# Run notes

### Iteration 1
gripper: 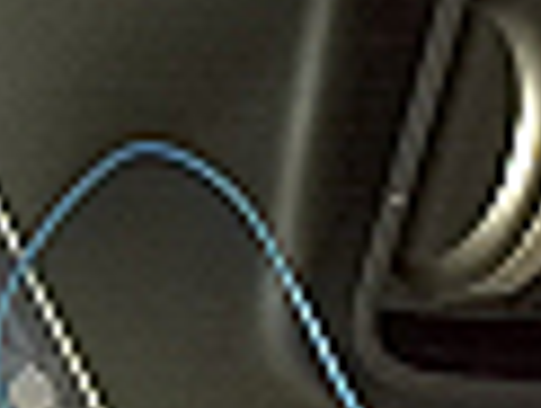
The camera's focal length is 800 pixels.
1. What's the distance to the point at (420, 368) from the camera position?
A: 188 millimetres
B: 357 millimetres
B

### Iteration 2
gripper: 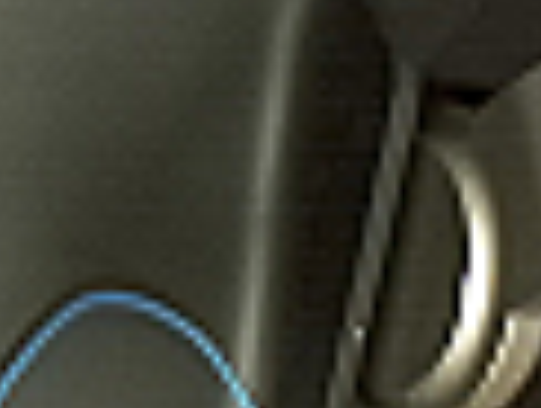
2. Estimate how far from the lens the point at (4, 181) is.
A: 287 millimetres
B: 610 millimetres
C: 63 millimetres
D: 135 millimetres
A
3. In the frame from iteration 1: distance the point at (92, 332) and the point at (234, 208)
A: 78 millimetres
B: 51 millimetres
A
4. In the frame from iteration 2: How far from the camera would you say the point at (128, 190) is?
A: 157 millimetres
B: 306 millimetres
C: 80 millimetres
B
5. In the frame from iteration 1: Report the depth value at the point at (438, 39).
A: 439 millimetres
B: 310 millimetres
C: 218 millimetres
B
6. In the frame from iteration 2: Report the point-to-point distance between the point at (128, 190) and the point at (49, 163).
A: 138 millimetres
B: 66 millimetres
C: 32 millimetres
C
